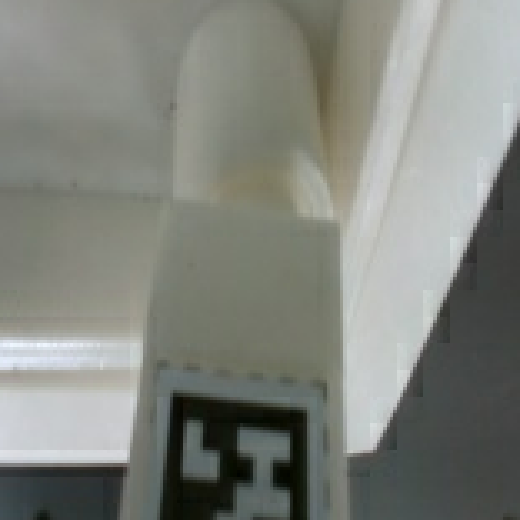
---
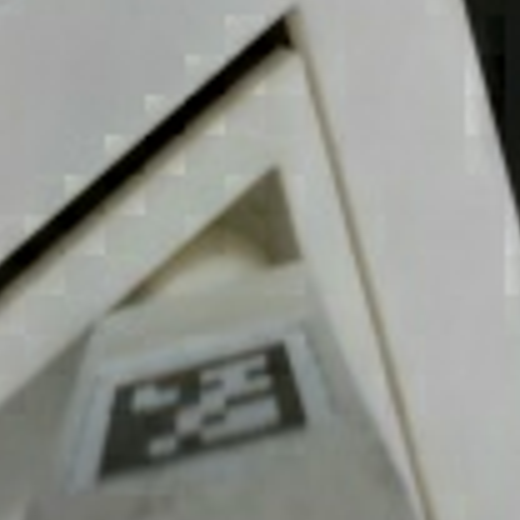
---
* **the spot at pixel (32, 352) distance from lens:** 11 centimetres
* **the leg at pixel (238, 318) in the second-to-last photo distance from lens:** 8 centimetres
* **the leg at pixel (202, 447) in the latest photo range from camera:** 7 centimetres
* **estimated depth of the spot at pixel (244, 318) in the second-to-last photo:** 8 centimetres
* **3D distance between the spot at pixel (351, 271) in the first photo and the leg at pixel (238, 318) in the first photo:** 4 centimetres
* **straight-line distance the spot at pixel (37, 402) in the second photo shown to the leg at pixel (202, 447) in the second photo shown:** 7 centimetres
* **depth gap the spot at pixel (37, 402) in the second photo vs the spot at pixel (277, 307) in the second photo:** 3 centimetres
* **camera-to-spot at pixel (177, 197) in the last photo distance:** 11 centimetres
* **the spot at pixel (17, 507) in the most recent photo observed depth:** 14 centimetres
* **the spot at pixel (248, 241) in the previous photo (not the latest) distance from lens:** 9 centimetres
